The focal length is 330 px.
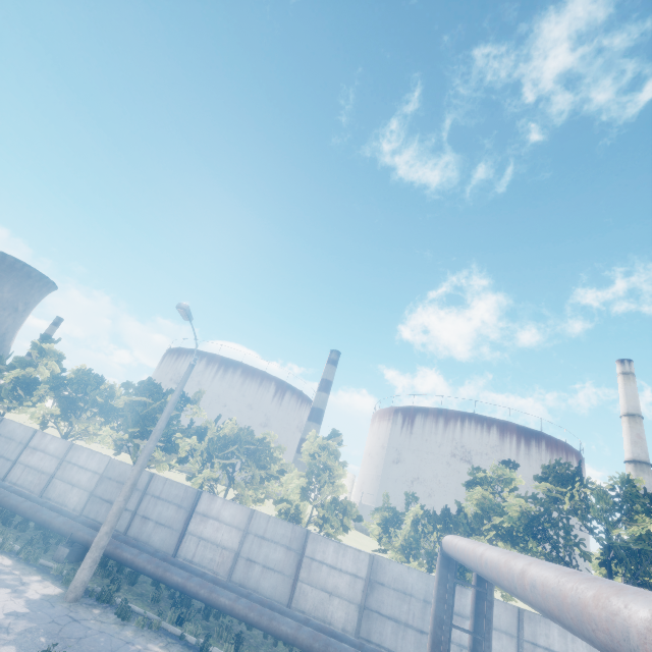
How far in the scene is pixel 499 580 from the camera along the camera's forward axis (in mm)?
4988

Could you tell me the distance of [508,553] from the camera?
5090mm

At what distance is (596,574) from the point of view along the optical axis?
42.1ft

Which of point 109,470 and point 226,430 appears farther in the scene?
point 226,430

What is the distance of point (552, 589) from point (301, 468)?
74.7m

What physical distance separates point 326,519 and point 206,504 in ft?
20.2

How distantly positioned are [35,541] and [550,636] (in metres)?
20.7

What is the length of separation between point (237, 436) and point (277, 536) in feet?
22.9

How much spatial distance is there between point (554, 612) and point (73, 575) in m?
15.3

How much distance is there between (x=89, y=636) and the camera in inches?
364

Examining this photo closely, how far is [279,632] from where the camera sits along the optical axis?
35.8 ft

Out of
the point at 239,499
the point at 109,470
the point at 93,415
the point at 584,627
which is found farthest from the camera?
the point at 93,415

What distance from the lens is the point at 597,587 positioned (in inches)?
114

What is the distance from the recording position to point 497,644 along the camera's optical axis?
479 inches

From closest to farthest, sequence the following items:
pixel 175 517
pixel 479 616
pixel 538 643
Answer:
1. pixel 479 616
2. pixel 538 643
3. pixel 175 517

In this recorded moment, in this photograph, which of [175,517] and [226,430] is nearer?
[175,517]

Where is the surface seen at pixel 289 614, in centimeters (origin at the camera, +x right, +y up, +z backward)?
(-132, -1056, -1191)

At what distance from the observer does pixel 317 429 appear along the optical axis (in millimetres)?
76562

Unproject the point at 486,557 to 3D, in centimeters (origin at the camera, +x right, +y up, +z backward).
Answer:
(280, -404, -569)

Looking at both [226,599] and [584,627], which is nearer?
[584,627]

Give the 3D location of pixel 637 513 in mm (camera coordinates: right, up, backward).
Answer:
(12761, -7707, -13367)

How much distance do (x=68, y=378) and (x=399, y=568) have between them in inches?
1039

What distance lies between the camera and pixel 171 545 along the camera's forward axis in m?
15.3
